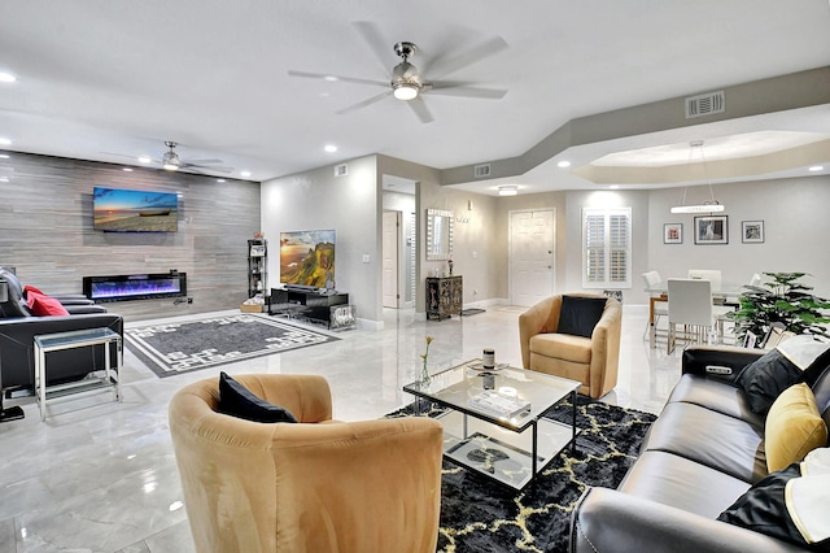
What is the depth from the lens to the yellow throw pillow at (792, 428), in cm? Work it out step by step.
Edges: (795, 384), (795, 462)
Actual size parallel to the image plane ~ 27.6 cm
Size in pixels = 462 - 384 = 78 px
Focal length ~ 400 px
Depth = focal length * actual size / size in pixels = 400 * 27.6 / 78 = 141.5 cm
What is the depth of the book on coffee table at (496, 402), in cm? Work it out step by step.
Edges: (471, 397), (529, 412)
Actual size parallel to the image plane ~ 33.1 cm
Size in pixels = sqrt((529 - 471)**2 + (412 - 397)**2) = 60 px
Depth = focal length * actual size / size in pixels = 400 * 33.1 / 60 = 220.7 cm
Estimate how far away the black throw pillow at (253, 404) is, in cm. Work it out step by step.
Edges: (219, 375), (296, 422)
Actual size parallel to the image plane ~ 31.7 cm
Size in pixels = sqrt((296 - 219)**2 + (422 - 375)**2) = 90 px
Depth = focal length * actual size / size in pixels = 400 * 31.7 / 90 = 140.9 cm
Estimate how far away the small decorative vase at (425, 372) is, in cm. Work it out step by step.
Edges: (425, 358), (426, 384)
Actual size parallel to the image plane ~ 17.4 cm
Size in pixels = sqrt((426 - 425)**2 + (384 - 358)**2) = 26 px
Depth = focal length * actual size / size in pixels = 400 * 17.4 / 26 = 267.7 cm
